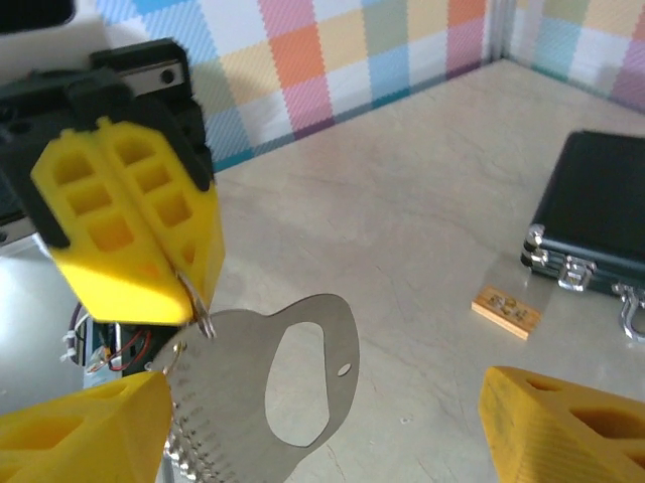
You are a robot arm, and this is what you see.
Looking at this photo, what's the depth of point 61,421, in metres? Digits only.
0.071

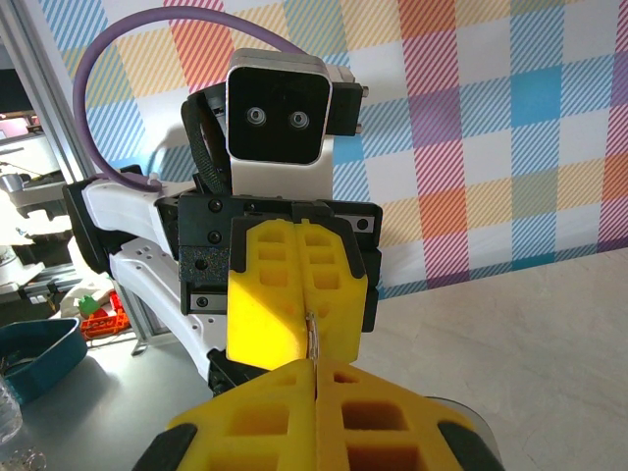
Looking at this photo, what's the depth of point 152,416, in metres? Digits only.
0.551

